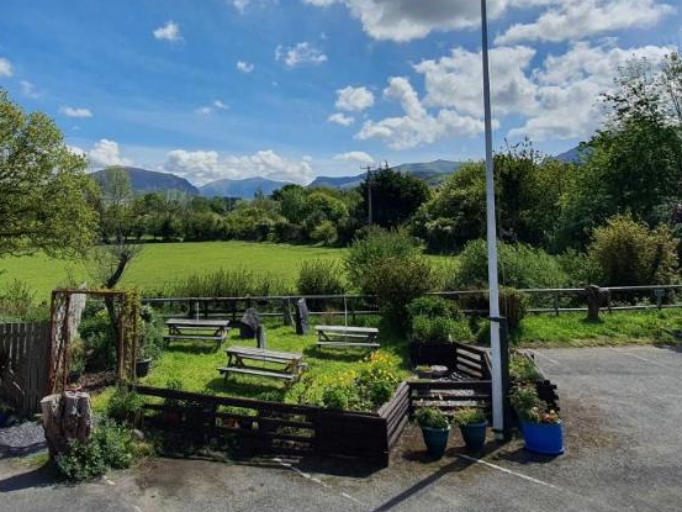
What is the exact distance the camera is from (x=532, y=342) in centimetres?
1792

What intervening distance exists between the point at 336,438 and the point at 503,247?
16671mm

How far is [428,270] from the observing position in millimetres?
19181

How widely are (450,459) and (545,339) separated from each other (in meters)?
9.28

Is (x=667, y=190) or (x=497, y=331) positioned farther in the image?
(x=667, y=190)

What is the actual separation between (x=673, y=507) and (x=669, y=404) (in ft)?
15.6

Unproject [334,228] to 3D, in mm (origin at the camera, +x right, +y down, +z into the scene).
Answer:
(-1208, -3715, 70045)

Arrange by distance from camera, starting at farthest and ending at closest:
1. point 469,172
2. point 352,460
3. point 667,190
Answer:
point 469,172 > point 667,190 > point 352,460

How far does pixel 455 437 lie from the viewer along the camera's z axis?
1054cm

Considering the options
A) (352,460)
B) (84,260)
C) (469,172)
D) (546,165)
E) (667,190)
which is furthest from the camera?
(469,172)

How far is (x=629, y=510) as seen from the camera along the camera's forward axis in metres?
8.37

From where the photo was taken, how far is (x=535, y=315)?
2003cm

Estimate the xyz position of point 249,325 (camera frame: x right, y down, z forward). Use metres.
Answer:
(-2.80, 1.88, 17.54)

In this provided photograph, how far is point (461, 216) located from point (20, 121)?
111ft

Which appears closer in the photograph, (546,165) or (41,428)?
(41,428)

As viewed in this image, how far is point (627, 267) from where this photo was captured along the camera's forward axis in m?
23.5

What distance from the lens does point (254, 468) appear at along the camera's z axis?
30.5 ft

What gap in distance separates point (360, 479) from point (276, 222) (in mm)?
69503

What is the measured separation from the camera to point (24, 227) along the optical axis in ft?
65.3

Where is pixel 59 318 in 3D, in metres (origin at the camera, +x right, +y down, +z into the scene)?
(-5.77, 1.22, 11.69)

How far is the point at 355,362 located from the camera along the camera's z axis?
15841 mm

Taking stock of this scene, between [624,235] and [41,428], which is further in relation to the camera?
[624,235]

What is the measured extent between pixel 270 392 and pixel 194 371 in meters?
2.68
